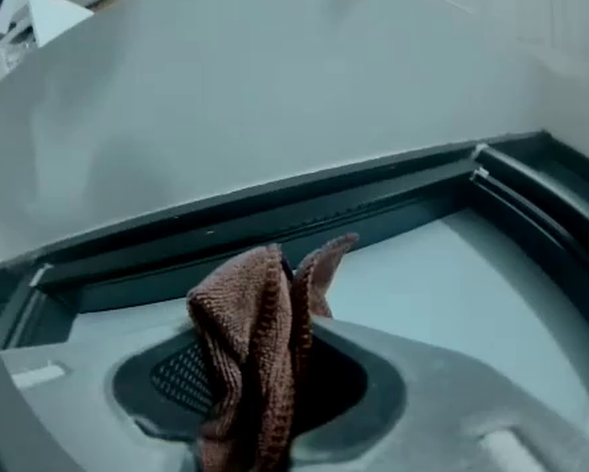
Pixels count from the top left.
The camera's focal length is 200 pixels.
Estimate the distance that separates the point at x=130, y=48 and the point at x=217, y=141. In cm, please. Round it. They're about 16 centimetres apart.
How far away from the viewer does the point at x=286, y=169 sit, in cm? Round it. Looks like 28 centimetres.
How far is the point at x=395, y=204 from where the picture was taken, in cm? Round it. The point at x=395, y=204 sits about 25 centimetres away.
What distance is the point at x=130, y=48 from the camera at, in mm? That's 118 millimetres.
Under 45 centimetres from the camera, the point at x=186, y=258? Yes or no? Yes
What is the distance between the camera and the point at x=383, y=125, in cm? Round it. Around 29 centimetres.
